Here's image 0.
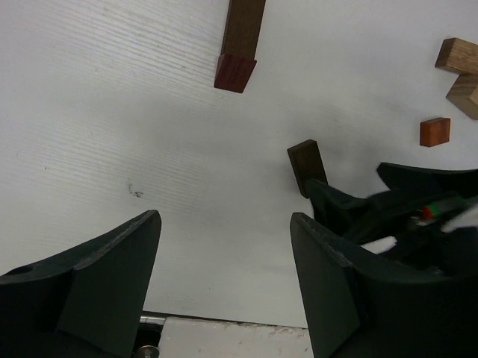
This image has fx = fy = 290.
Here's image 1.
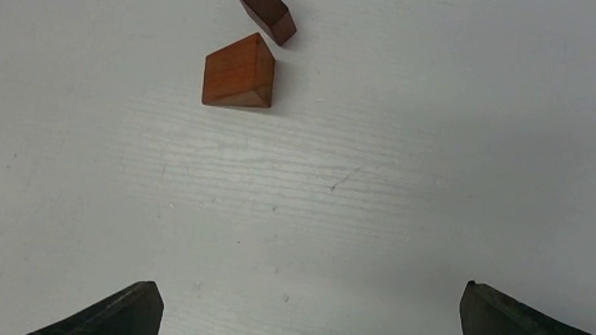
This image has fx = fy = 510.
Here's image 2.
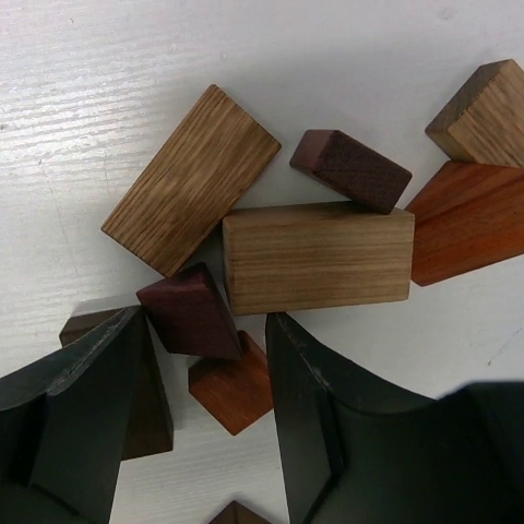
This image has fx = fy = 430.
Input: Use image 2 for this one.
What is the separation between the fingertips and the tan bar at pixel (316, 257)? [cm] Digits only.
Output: 4.4
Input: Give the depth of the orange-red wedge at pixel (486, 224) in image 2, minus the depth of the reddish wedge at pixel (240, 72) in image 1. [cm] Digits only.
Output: -12.4
